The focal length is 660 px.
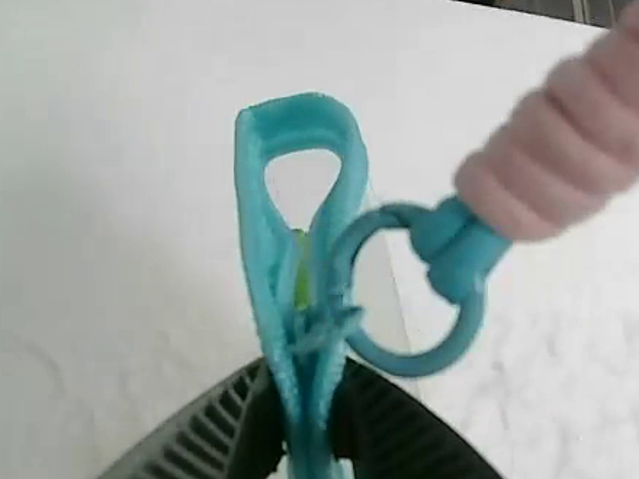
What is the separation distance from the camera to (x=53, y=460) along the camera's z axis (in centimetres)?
27.8

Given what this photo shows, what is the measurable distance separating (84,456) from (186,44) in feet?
0.70

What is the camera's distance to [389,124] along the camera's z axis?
35.8 centimetres

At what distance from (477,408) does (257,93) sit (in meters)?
0.19

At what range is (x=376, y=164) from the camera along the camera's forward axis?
34.9 cm

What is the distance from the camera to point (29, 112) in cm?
32.9

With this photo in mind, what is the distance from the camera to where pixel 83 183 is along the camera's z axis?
0.32 m

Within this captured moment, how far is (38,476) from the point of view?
276mm

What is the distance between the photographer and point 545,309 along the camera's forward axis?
0.34 metres

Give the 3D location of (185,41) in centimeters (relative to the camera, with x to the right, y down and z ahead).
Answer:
(-7.3, -10.7, 35.6)

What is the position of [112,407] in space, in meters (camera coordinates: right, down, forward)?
(-0.090, 0.073, 0.288)

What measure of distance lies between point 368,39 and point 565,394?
0.703ft

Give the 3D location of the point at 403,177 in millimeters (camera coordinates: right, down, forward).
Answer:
(44, -33, 348)

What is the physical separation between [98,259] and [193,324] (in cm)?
5.5

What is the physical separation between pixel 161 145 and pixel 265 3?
10.5 centimetres

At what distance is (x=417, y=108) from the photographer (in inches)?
14.29

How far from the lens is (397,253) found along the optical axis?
1.097ft

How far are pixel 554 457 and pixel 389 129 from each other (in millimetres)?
181
